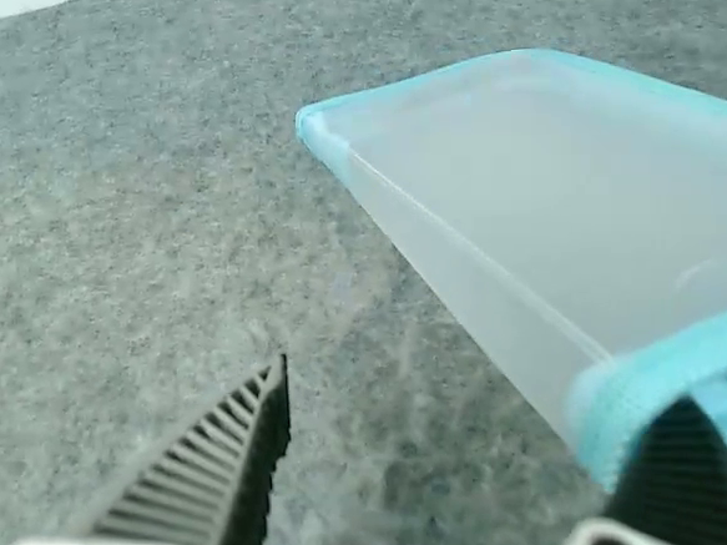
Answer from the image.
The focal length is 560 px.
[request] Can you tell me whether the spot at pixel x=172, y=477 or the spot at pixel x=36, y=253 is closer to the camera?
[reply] the spot at pixel x=172, y=477
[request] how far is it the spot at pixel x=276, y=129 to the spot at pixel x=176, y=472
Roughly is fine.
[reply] 24 centimetres
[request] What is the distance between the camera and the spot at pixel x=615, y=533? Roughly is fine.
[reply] 7 centimetres
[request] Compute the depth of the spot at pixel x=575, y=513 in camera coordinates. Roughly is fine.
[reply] 19 centimetres
